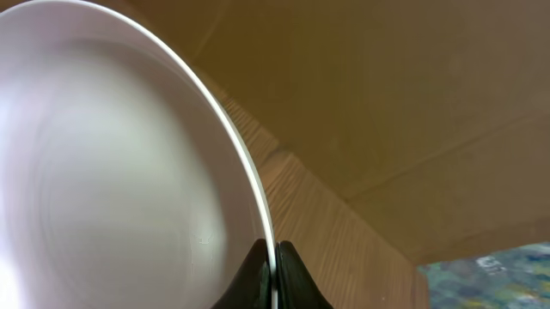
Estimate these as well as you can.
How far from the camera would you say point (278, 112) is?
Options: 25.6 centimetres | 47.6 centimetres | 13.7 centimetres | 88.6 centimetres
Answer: 47.6 centimetres
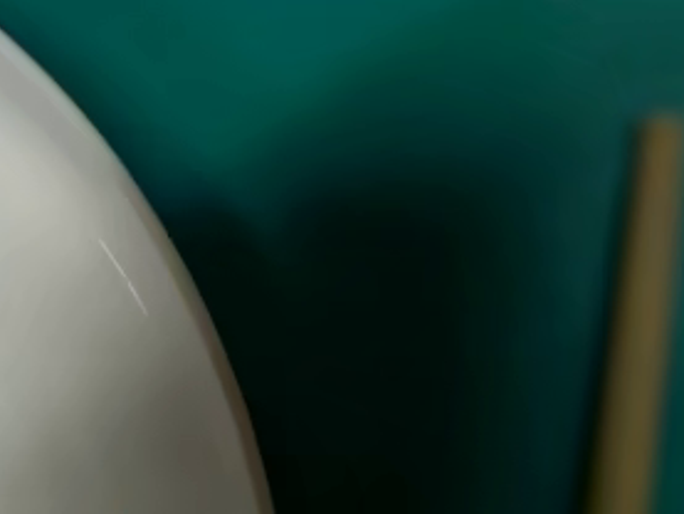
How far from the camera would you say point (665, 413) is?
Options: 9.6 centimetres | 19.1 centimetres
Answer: 9.6 centimetres
